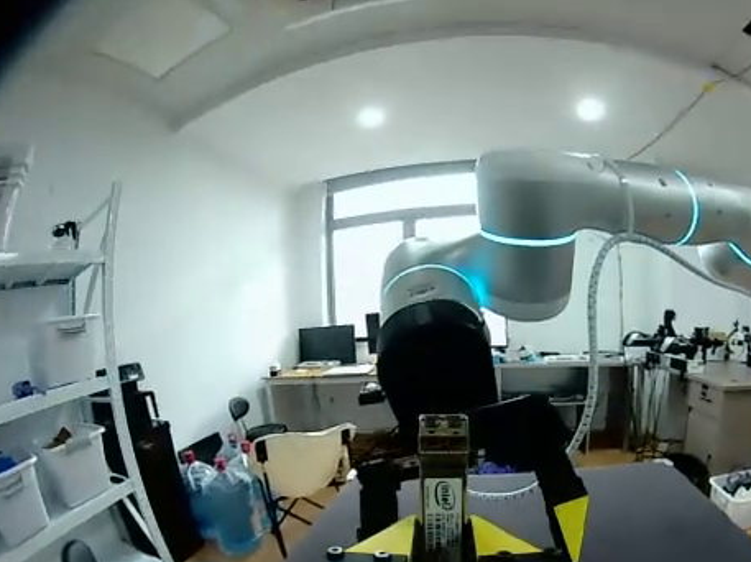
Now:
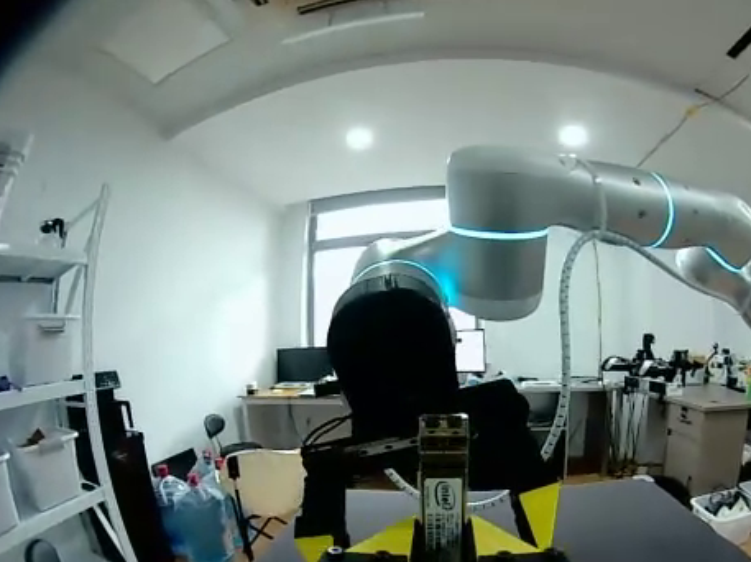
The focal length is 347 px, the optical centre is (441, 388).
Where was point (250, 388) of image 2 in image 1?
[273, 369]
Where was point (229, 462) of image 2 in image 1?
[257, 447]
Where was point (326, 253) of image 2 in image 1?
[344, 232]
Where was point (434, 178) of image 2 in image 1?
[452, 153]
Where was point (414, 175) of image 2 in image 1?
[430, 151]
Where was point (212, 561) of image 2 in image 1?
[241, 543]
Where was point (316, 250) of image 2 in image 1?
[334, 229]
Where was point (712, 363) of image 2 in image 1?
[732, 341]
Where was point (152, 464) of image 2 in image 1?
[178, 451]
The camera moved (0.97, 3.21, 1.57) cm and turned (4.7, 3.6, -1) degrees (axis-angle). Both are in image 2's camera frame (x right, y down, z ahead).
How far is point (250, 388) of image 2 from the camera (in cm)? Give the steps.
Same point in image 1: (273, 369)
Lens distortion: too large to triangulate
Depth ≈ 257.6 cm
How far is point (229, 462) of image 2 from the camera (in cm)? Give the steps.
Same point in image 1: (257, 447)
Lens distortion: too large to triangulate
Depth ≈ 115.9 cm
